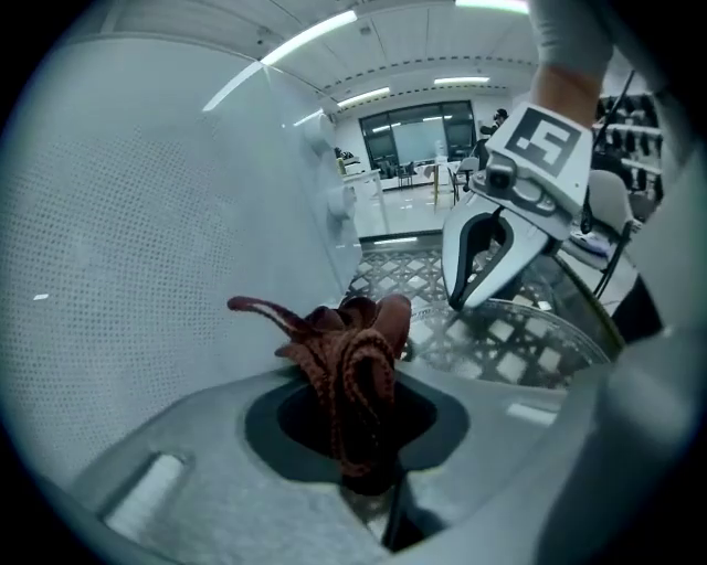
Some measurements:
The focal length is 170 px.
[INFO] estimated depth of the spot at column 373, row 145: 4.337 m
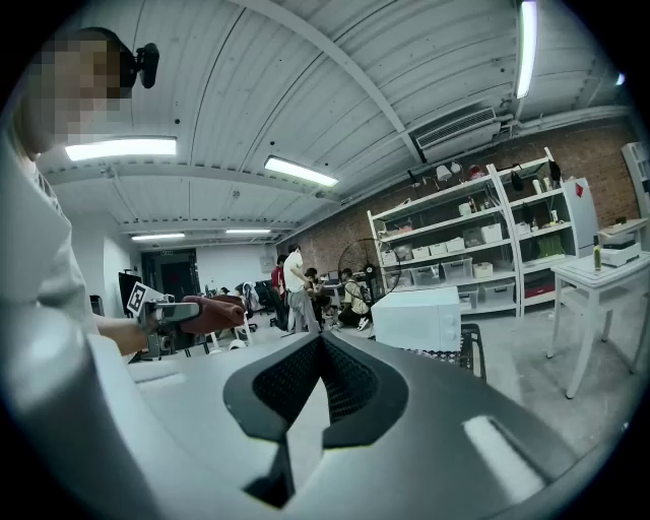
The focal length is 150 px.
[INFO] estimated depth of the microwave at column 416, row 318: 0.636 m
